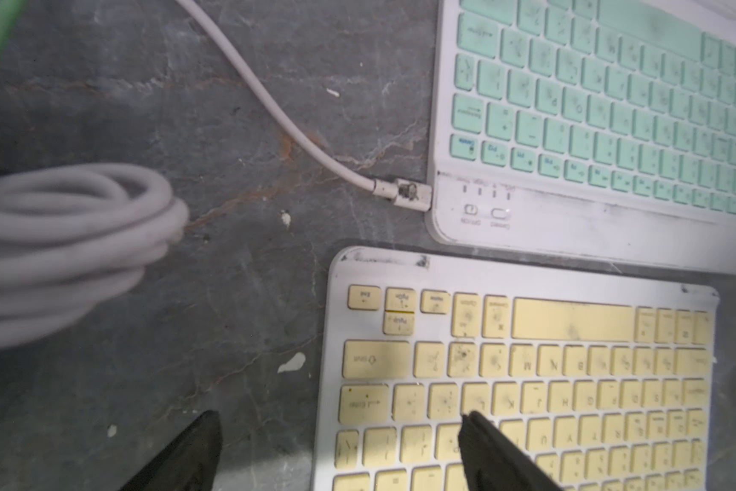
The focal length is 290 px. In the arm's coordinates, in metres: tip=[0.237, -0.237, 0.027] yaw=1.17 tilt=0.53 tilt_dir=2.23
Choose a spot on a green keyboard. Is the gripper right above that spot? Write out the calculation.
Green keyboard: at (601, 96)
Going straight down, the gripper lands at: (326, 389)
Error right in the image: about 0.148 m
Error up in the image: about 0.130 m
Image right, in the arm's axes = (cos(yaw), sin(yaw)) = (cos(1.17), sin(1.17)) = (0.390, 0.921)
Image up, in the arm's axes = (-sin(yaw), cos(yaw)) = (-0.921, 0.390)
Move = error right * image right + error up * image up = 0.148 * (0.390, 0.921) + 0.130 * (-0.921, 0.390) = (-0.062, 0.187) m
New position = tip + move = (0.237, -0.237) + (-0.062, 0.187) = (0.175, -0.050) m
Distance to move = sqrt((-0.062)^2 + 0.187^2) = 0.197 m
Lined up (within 0.02 m)? 0.197 >= 0.02, so no
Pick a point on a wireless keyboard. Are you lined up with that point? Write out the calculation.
Wireless keyboard: at (579, 356)
Going straight down, the gripper lands at: (326, 389)
Error right in the image: about 0.132 m
Error up in the image: about 0.003 m
Image right, in the arm's axes = (cos(yaw), sin(yaw)) = (cos(1.17), sin(1.17)) = (0.390, 0.921)
Image up, in the arm's axes = (-sin(yaw), cos(yaw)) = (-0.921, 0.390)
Move = error right * image right + error up * image up = 0.132 * (0.390, 0.921) + 0.003 * (-0.921, 0.390) = (0.049, 0.123) m
New position = tip + move = (0.237, -0.237) + (0.049, 0.123) = (0.286, -0.114) m
Distance to move = sqrt(0.049^2 + 0.123^2) = 0.132 m
Lined up (within 0.02 m)? 0.132 >= 0.02, so no
